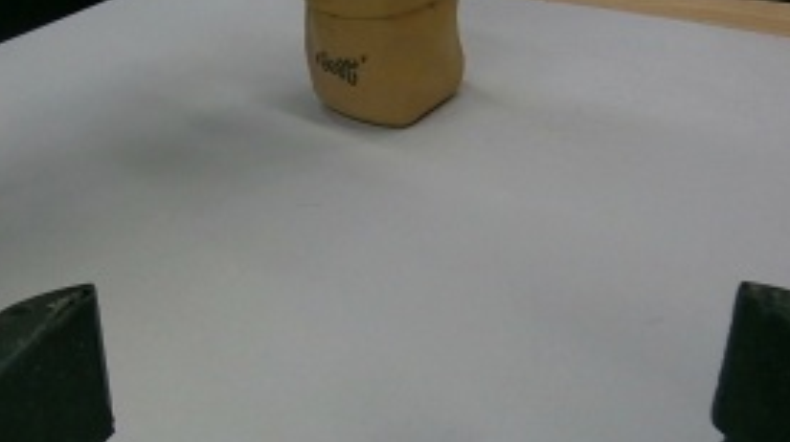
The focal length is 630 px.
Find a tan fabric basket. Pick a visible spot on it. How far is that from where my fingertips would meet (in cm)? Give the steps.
Where the fingertips would meet: pixel (401, 300), depth ≈ 11.2 cm
Tan fabric basket: pixel (386, 50), depth ≈ 29.5 cm
Forward = object depth - fingertip depth = 29.5 - 11.2 = 18.3 cm
Right of the fingertips ≈ 0.7 cm
Down from the fingertips ≈ -10.8 cm
Total distance = √(forward² + right² + down²) = √(18.3² + 0.7² + (-10.8)²) = 21.3 cm
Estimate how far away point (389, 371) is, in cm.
20.4
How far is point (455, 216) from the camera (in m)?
0.260
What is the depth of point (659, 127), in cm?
28.4
